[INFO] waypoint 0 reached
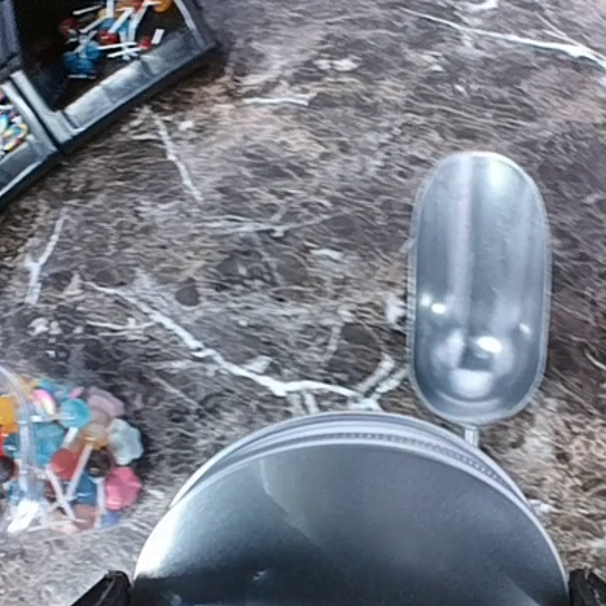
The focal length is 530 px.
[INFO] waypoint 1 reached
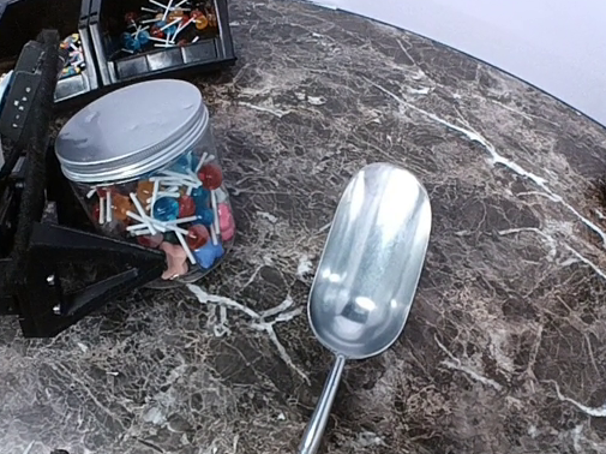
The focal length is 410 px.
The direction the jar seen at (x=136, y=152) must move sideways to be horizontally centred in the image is right.
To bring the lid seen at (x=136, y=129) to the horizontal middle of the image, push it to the right.
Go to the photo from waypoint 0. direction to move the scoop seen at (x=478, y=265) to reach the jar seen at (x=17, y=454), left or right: left
